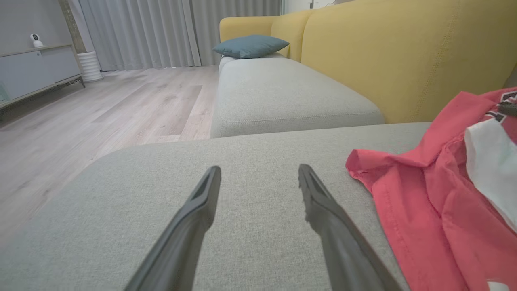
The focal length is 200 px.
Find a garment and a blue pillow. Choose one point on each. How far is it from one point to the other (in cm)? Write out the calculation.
Garment: at (436, 209), depth ≈ 20.7 cm
Blue pillow: at (251, 45), depth ≈ 150.6 cm
Difference in the image plane ≈ 92.8 cm
Depth difference = 150.6 - 20.7 = 129.9 cm
Distance = √(difference in the image plane² + depth difference²) = √(92.8² + 129.9²) = 159.6 cm
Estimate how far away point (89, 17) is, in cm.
281.3
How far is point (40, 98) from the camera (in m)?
2.003
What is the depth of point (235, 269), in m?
0.181
